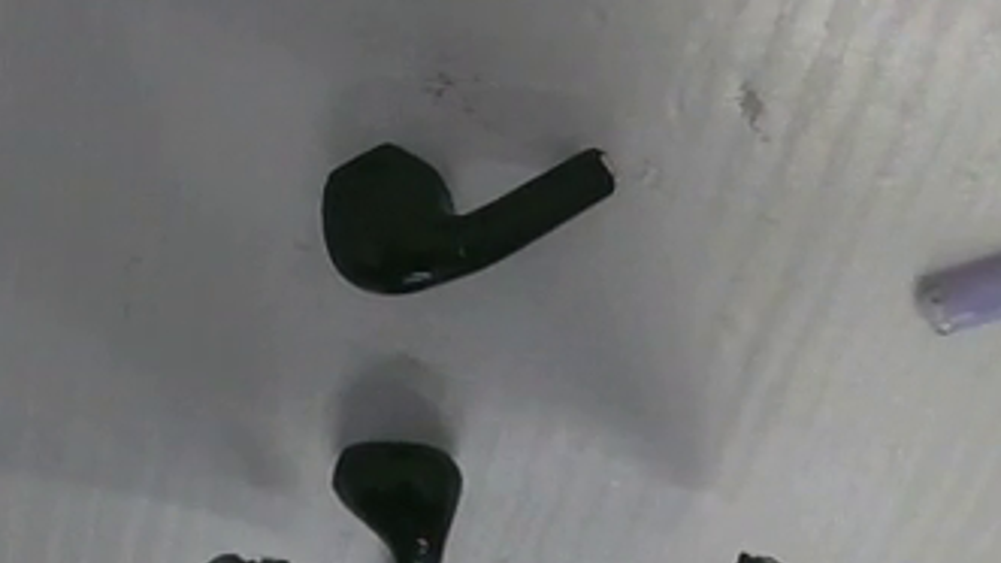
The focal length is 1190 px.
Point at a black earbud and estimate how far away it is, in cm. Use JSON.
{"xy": [400, 237], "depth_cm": 12.9}
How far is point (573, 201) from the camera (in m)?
0.132
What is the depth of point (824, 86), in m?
0.132
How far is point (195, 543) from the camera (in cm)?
16.0
